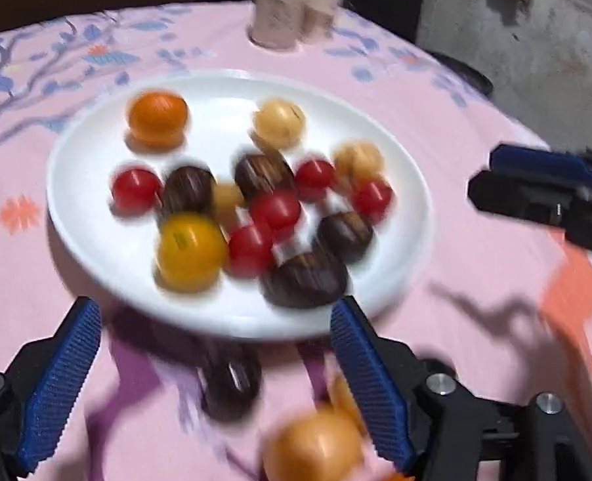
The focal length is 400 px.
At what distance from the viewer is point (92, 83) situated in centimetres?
35.4

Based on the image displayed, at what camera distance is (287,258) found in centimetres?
21.1

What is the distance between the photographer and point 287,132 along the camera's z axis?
302 millimetres

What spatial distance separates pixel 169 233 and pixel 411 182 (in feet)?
0.59

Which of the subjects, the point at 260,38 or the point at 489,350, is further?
the point at 260,38

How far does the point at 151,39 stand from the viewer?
1.441ft

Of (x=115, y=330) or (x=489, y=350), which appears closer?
(x=115, y=330)

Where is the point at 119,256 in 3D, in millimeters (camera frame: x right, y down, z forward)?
(-99, 11, 212)

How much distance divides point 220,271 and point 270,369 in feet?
0.19

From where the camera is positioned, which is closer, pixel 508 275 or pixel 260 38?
pixel 508 275

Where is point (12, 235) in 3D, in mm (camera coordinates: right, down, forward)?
(-179, 1, 211)

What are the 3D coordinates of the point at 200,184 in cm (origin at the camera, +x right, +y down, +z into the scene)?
(-5.3, -3.1, 21.9)

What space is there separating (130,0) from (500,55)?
1.42 meters

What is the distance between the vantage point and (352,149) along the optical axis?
0.914ft

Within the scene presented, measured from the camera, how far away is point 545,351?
0.783 ft

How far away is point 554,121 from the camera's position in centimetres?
127.7

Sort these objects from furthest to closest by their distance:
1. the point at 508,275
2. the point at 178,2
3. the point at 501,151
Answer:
the point at 178,2
the point at 508,275
the point at 501,151

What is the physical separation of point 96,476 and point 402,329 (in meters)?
0.18

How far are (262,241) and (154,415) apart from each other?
0.11 m

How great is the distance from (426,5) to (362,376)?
75.68 inches

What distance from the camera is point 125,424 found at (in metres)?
0.16

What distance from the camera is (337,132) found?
33.7 centimetres

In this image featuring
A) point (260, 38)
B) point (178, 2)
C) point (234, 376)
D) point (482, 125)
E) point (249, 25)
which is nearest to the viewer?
point (234, 376)
